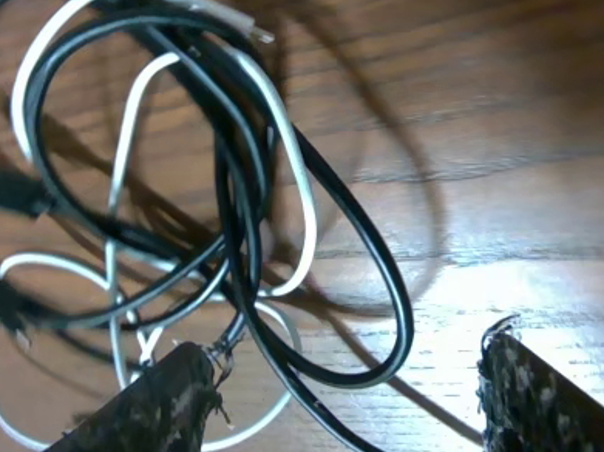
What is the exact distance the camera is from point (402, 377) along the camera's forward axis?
16.6 cm

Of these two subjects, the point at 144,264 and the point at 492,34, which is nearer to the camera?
the point at 492,34

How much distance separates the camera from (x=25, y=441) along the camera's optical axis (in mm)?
276

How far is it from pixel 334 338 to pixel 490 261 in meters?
0.060

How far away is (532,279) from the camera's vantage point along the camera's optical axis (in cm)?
13.7

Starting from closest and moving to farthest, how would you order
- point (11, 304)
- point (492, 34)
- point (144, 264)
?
1. point (492, 34)
2. point (144, 264)
3. point (11, 304)

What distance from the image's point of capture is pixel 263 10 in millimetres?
141

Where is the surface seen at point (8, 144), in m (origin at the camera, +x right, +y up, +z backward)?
(-0.115, 0.032, -0.202)

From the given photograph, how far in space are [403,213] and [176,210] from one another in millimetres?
81

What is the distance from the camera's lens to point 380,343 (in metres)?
0.165

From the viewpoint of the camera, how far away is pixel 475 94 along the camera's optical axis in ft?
0.412

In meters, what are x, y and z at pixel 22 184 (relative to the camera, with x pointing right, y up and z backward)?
(-0.111, 0.017, -0.205)

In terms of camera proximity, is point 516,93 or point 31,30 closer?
point 516,93

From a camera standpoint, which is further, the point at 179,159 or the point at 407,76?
the point at 179,159

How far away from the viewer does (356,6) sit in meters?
0.130

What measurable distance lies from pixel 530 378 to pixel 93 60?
163 mm

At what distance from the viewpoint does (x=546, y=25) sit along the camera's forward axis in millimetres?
114

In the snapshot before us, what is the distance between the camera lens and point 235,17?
0.464 ft

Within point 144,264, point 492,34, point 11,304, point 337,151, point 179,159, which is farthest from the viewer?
point 11,304

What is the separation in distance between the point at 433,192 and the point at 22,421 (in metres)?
0.253

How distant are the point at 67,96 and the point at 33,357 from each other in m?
0.135

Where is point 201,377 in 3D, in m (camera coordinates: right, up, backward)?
(-0.020, -0.030, -0.101)
